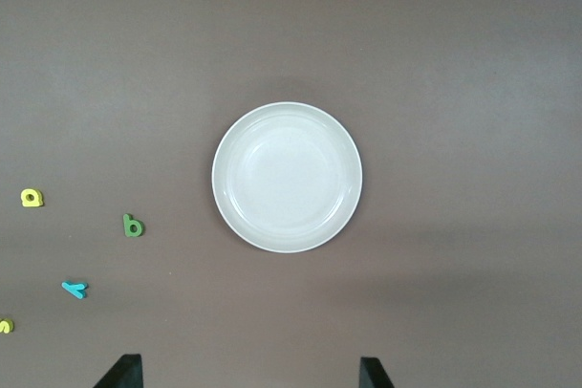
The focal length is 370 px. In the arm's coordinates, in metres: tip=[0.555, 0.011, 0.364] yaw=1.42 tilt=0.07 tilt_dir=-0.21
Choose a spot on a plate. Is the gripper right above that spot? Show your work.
Plate: at (288, 162)
Where the gripper would land: (269, 227)
Error right in the image ~ 0.026 m
Error up in the image ~ 0.088 m
Image right, in the arm's axes = (cos(yaw), sin(yaw)) = (cos(1.42), sin(1.42)) = (0.150, 0.989)
Image up, in the arm's axes = (-sin(yaw), cos(yaw)) = (-0.989, 0.150)
Move = error right * image right + error up * image up = 0.026 * (0.150, 0.989) + 0.088 * (-0.989, 0.150) = (-0.083, 0.039) m
Goal = tip + move = (0.555, 0.011) + (-0.083, 0.039) = (0.472, 0.050) m
Distance to move = sqrt((-0.083)**2 + 0.039**2) = 0.092 m
Lined up (within 0.02 m)? 0.092 >= 0.02, so no
